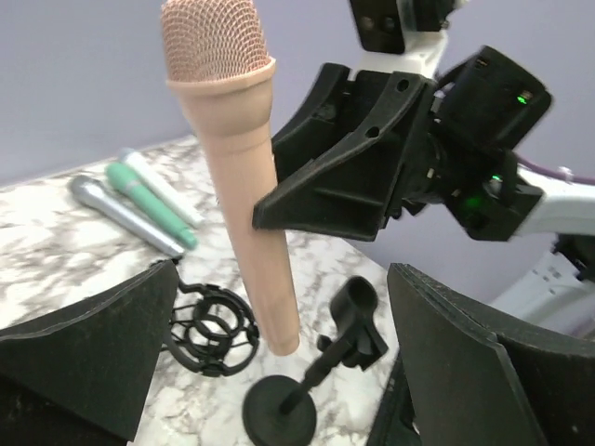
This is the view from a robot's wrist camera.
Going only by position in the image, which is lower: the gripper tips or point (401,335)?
point (401,335)
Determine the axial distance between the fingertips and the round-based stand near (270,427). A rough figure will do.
~1 in
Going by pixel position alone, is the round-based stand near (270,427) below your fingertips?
yes
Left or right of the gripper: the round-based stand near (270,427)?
left
